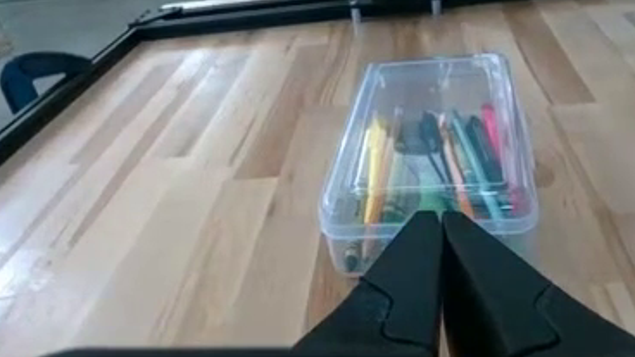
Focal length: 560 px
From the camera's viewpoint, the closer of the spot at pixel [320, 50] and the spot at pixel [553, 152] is the spot at pixel [553, 152].
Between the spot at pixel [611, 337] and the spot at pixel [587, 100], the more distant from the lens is the spot at pixel [587, 100].
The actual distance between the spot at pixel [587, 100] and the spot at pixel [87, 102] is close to 54.9 cm.
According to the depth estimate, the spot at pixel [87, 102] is 68.3 cm from the camera.
